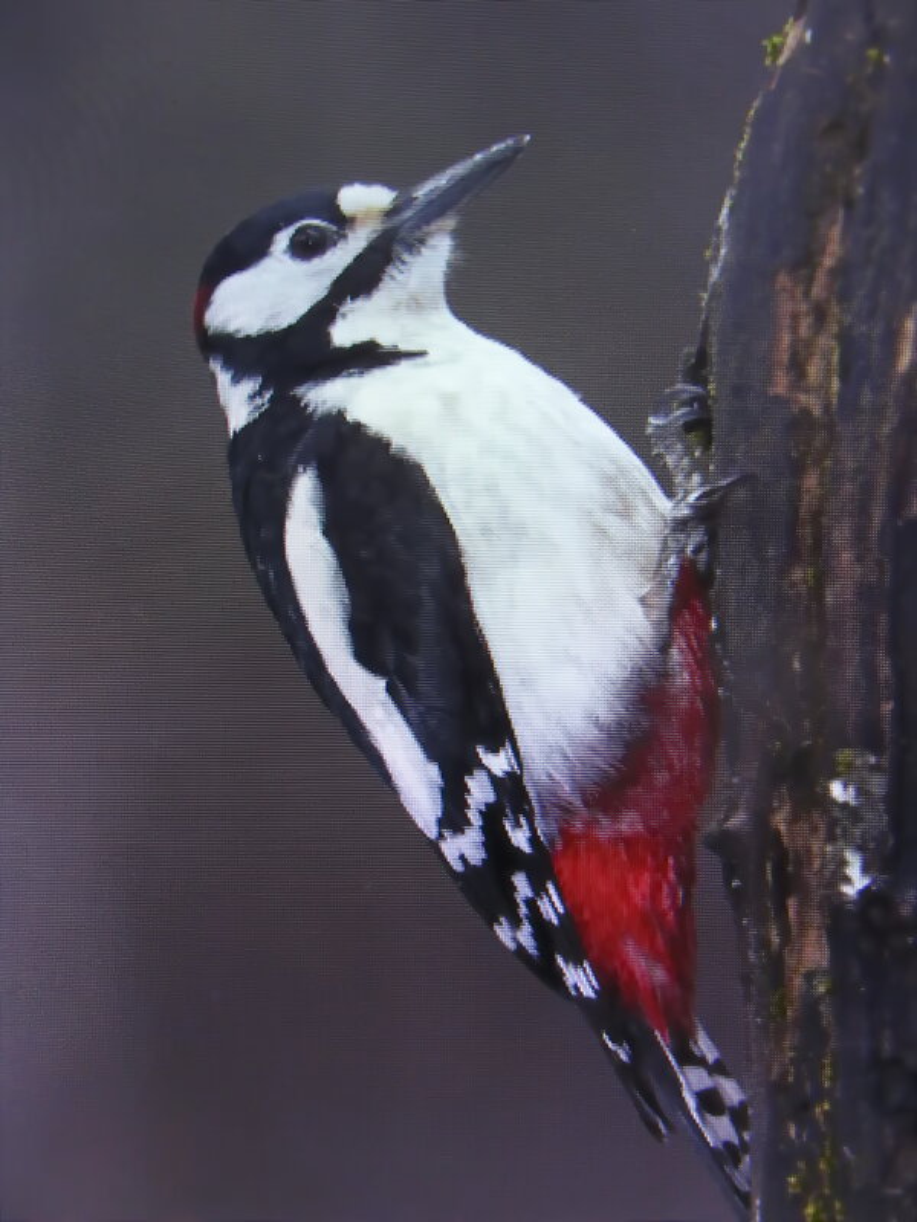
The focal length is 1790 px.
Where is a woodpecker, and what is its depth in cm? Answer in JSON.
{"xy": [485, 611], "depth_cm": 30.8}
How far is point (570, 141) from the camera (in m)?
0.322
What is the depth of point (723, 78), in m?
0.311
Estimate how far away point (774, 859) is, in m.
0.268
